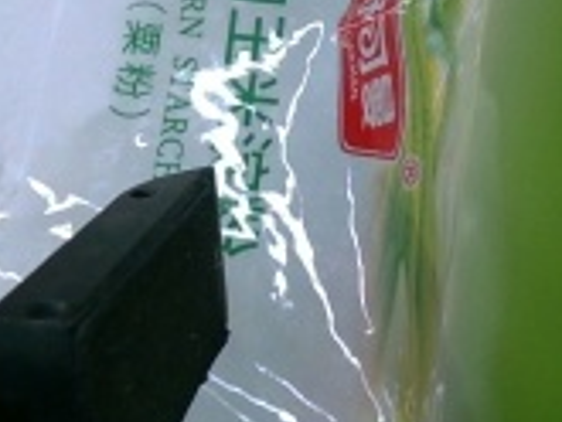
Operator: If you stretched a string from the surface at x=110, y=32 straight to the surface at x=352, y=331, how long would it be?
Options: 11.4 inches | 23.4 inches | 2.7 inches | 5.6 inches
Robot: 2.7 inches
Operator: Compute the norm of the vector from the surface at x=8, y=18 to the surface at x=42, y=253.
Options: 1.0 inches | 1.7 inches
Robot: 1.7 inches
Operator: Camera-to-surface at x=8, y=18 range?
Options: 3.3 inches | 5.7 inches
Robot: 5.7 inches
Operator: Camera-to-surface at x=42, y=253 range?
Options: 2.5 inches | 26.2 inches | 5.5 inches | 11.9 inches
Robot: 5.5 inches
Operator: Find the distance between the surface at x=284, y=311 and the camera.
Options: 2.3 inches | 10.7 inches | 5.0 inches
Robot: 5.0 inches
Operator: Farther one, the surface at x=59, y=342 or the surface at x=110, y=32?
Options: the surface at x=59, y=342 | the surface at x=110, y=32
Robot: the surface at x=110, y=32
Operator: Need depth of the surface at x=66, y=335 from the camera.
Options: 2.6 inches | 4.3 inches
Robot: 2.6 inches
